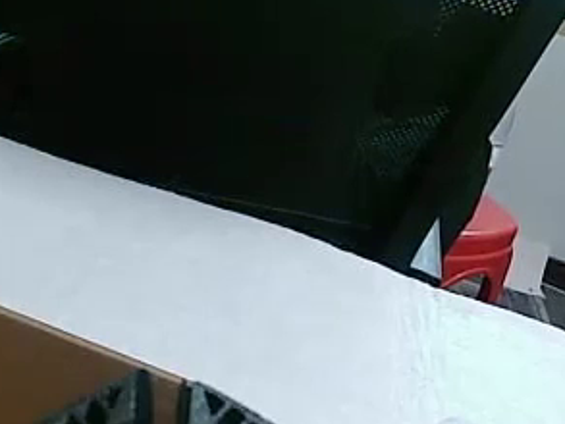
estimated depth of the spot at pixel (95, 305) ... 16 in
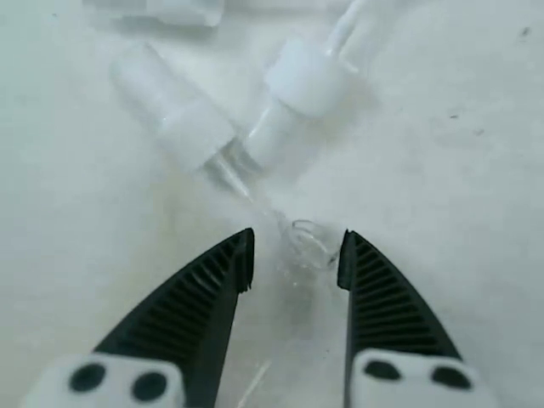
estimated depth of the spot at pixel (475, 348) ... 6 in
